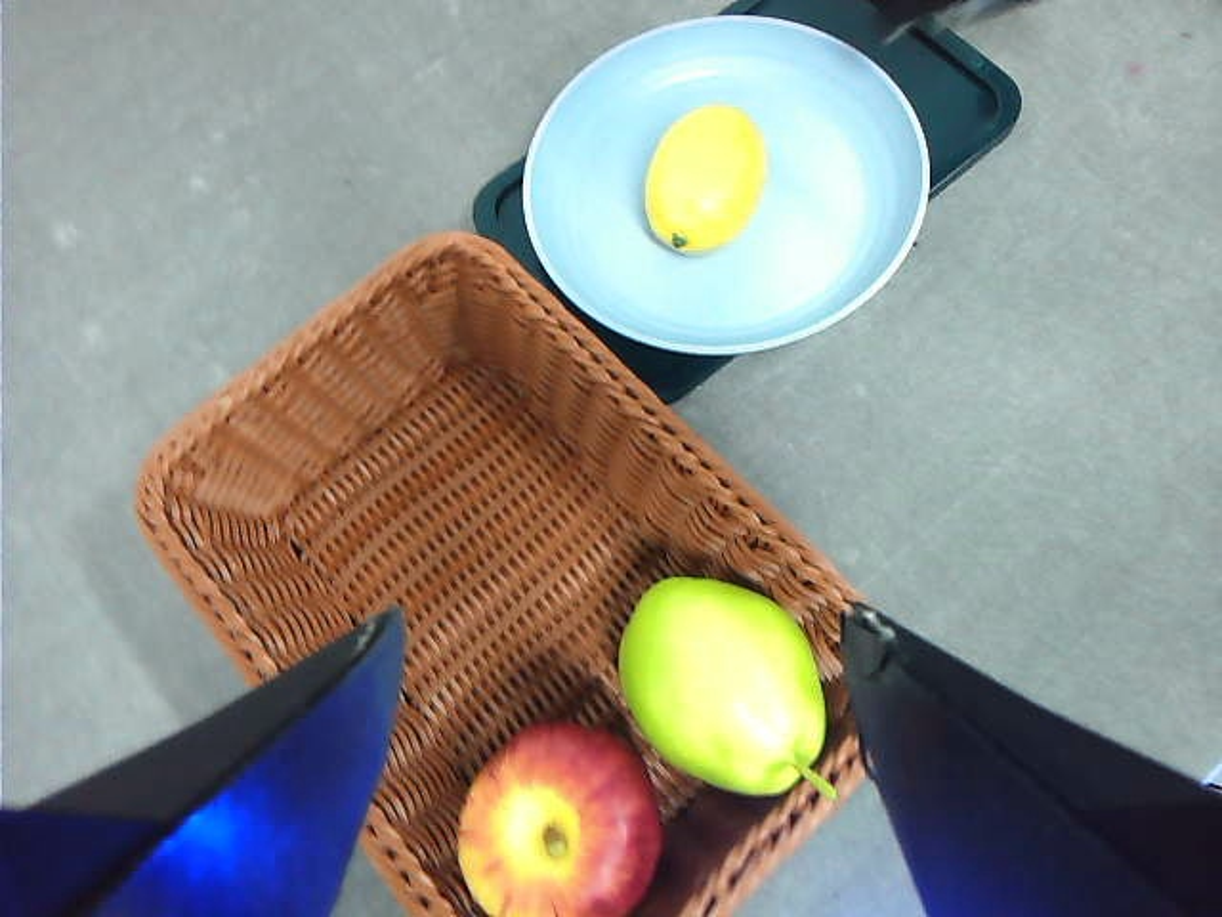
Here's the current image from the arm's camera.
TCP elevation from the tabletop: 0.266 m.
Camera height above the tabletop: 0.400 m.
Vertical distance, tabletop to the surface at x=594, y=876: 0.077 m.
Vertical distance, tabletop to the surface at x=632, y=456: 0.043 m.
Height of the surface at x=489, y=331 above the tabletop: 0.033 m.
